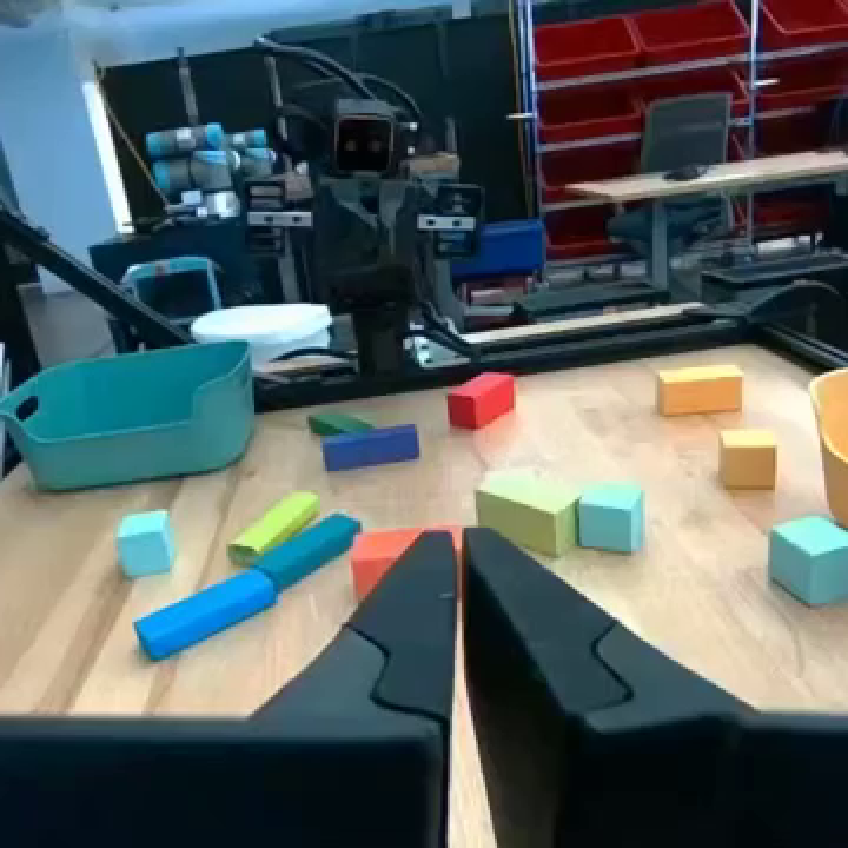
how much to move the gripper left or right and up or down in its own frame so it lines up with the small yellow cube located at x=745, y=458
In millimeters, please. 217 millimeters right / 129 millimeters down.
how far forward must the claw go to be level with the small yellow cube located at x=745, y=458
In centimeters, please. Roughly 35 centimeters.
